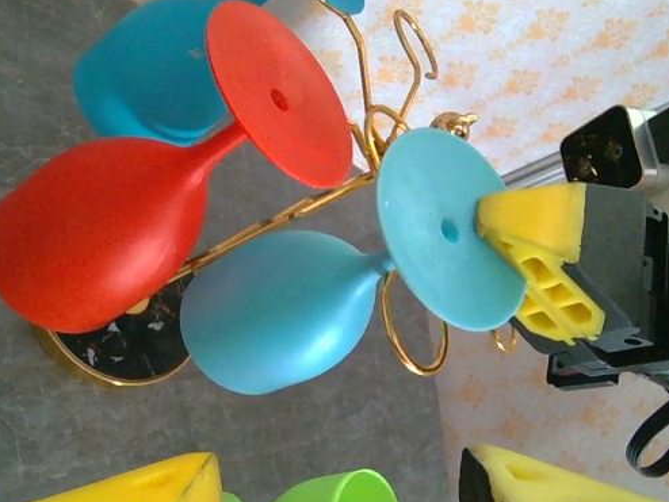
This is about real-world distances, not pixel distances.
* **Euclidean the point at (366,30)–the point at (275,68):** 517 mm.
* **Euclidean the point at (141,215)–the point at (138,389):** 262 mm.
* **Euclidean the point at (477,476)–the point at (348,265):** 153 mm.
* **depth reading for the point at (275,68):** 203 mm.
* **closest between the point at (366,30) and the point at (138,389):** The point at (138,389).
* **the point at (477,476) camera depth:** 80 mm.
* **depth to the point at (190,144):** 351 mm.
* **camera depth of the point at (348,265):** 230 mm.
